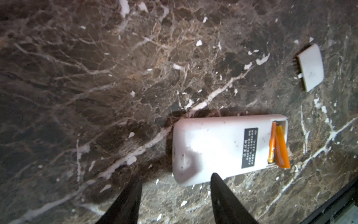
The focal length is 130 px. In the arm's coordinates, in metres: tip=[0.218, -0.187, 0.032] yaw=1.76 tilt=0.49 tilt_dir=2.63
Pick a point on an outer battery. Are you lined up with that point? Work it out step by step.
Outer battery: at (281, 147)
Going straight down, the gripper lands at: (165, 165)
Gap right in the image ≈ 0.120 m
Gap up in the image ≈ 0.008 m
Image right, in the arm's axes = (cos(yaw), sin(yaw)) = (cos(1.76), sin(1.76)) = (-0.188, 0.982)
Image up, in the arm's axes = (-sin(yaw), cos(yaw)) = (-0.982, -0.188)
Move = gap right · image right + gap up · image up = 0.120 · (-0.188, 0.982) + 0.008 · (-0.982, -0.188) = (-0.030, 0.116) m
Target = tip + move = (0.218, -0.187) + (-0.030, 0.116) = (0.188, -0.071) m
Distance to move = √((-0.030)² + 0.116²) = 0.120 m
Lined up (within 0.02 m)? 0.120 ≥ 0.02, so no
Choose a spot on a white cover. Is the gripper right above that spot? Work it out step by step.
White cover: at (311, 66)
Going straight down, the gripper lands at: (165, 165)
Gap right in the image ≈ 0.188 m
Gap up in the image ≈ 0.091 m
Image right, in the arm's axes = (cos(yaw), sin(yaw)) = (cos(1.76), sin(1.76)) = (-0.188, 0.982)
Image up, in the arm's axes = (-sin(yaw), cos(yaw)) = (-0.982, -0.188)
Move = gap right · image right + gap up · image up = 0.188 · (-0.188, 0.982) + 0.091 · (-0.982, -0.188) = (-0.125, 0.168) m
Target = tip + move = (0.218, -0.187) + (-0.125, 0.168) = (0.093, -0.019) m
Distance to move = √((-0.125)² + 0.168²) = 0.209 m
Lined up (within 0.02 m)? 0.209 ≥ 0.02, so no
